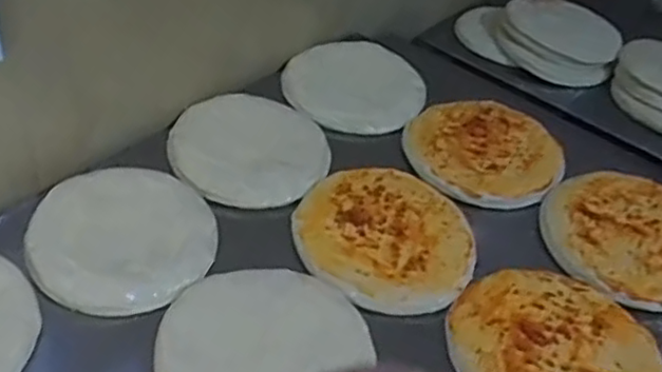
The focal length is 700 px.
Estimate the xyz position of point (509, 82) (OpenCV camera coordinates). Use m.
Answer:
(0.305, -0.179, 1.228)

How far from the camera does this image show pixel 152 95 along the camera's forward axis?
2.941 feet

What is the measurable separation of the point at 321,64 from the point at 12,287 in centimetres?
52.9

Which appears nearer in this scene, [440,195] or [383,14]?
[440,195]

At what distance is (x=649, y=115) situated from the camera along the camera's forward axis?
1.187 m

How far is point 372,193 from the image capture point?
84.7 centimetres

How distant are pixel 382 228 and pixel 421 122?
0.675 feet

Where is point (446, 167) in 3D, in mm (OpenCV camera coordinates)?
(143, -25, 898)

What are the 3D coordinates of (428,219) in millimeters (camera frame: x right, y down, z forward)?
(111, 38, 827)

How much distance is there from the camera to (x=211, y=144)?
2.808ft

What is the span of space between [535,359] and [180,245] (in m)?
0.376

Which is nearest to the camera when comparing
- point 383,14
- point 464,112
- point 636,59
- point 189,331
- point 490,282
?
point 189,331

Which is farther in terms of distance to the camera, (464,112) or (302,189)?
(464,112)

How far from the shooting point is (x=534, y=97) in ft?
3.967

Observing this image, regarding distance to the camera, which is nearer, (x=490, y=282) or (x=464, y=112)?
(x=490, y=282)

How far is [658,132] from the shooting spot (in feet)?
3.841

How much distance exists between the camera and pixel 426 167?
896mm

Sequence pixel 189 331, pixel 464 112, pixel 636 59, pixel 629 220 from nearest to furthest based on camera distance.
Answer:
1. pixel 189 331
2. pixel 629 220
3. pixel 464 112
4. pixel 636 59

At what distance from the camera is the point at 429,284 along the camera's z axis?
0.761m

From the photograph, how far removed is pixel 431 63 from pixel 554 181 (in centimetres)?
34.2

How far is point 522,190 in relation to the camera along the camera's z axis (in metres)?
0.894

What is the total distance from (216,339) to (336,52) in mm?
509

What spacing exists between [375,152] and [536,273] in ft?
0.918
